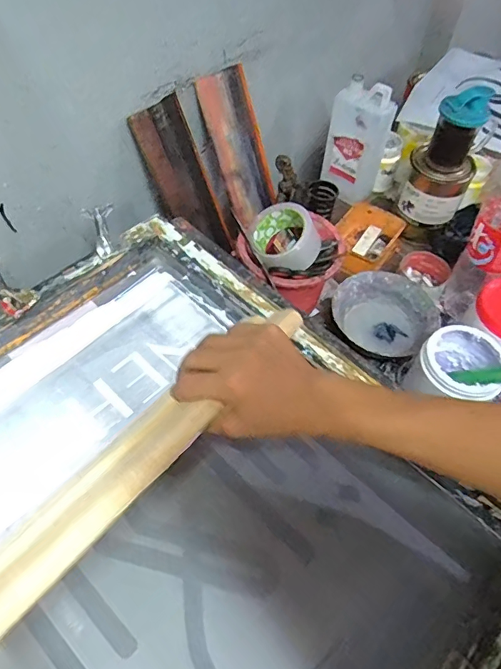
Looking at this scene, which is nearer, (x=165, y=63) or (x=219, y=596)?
(x=219, y=596)

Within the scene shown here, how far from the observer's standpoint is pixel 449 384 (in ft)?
1.816

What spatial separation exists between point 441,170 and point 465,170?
4.4cm

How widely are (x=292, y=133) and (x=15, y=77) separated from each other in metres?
0.534

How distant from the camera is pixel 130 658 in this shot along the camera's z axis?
1.239 ft

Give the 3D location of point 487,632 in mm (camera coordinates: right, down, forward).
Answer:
(185, 232, 372)

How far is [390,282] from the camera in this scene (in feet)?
2.481

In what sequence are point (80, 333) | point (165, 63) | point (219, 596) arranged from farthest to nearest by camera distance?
point (165, 63)
point (80, 333)
point (219, 596)

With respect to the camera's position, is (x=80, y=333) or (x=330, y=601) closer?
(x=330, y=601)

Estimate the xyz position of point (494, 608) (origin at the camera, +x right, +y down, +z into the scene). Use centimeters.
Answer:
(19.5, 21.9, 38.3)

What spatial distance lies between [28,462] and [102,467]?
0.140m

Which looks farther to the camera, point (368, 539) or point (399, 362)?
point (399, 362)

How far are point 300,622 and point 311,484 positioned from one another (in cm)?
11.6

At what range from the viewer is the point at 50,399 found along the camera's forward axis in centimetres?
50.2

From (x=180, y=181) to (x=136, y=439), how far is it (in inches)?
17.07

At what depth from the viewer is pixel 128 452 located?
378mm

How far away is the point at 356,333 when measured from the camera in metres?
0.741

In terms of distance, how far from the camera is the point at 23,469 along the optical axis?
467 mm

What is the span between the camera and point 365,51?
3.539 feet

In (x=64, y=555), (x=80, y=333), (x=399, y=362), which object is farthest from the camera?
(x=399, y=362)

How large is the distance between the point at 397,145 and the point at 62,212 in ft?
2.023

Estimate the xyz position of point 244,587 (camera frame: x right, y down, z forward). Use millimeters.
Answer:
(-5, 217, 411)

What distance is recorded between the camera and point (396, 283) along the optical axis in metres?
0.754
